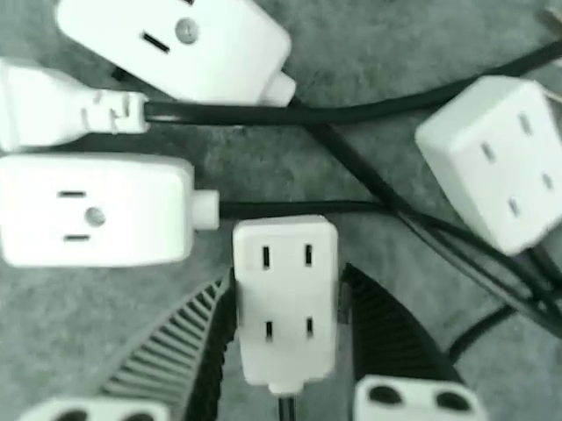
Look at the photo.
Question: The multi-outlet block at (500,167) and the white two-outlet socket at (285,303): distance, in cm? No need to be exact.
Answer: About 7 cm.

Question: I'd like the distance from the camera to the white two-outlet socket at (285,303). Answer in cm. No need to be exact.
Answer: The white two-outlet socket at (285,303) sits about 11 cm away.

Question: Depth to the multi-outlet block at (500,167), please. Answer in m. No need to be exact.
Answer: Roughly 0.11 m from the viewpoint.

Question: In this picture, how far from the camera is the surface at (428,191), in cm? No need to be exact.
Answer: Maybe 13 cm.

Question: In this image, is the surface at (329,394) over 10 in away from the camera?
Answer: no

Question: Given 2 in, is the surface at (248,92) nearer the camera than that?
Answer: no

